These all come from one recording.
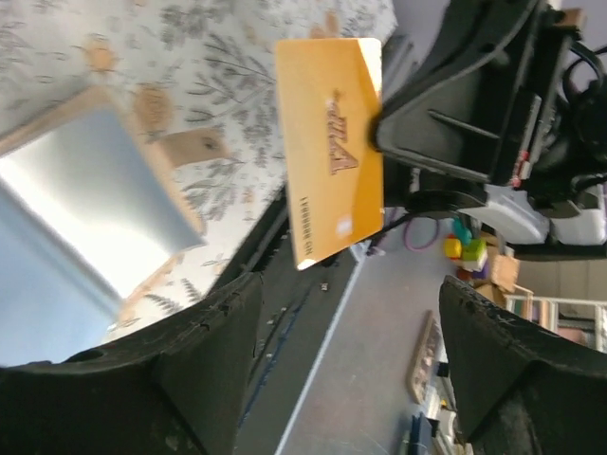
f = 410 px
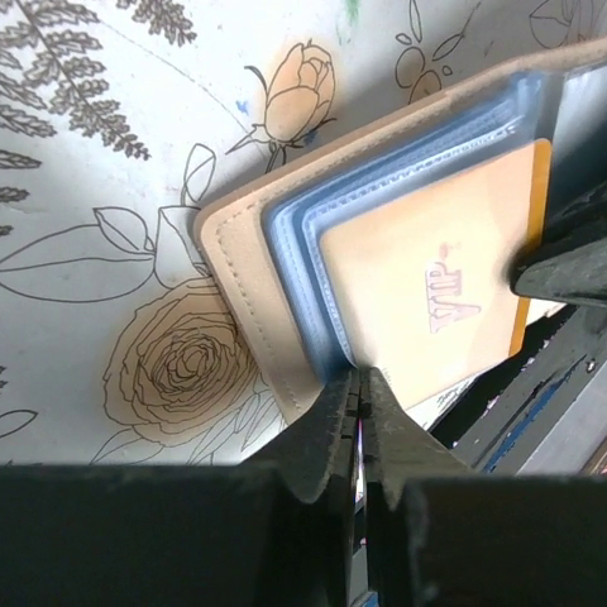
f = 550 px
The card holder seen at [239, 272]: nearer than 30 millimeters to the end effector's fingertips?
no
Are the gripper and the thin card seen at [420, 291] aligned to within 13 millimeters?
no
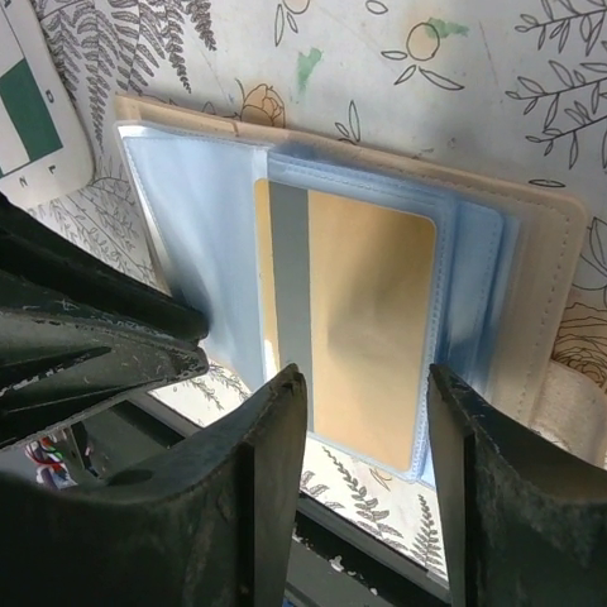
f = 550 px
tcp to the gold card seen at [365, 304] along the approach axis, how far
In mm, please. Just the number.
17
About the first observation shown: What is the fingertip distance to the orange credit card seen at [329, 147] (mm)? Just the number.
53
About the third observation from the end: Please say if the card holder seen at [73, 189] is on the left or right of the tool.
left
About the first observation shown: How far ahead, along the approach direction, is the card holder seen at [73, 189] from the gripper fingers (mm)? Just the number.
64
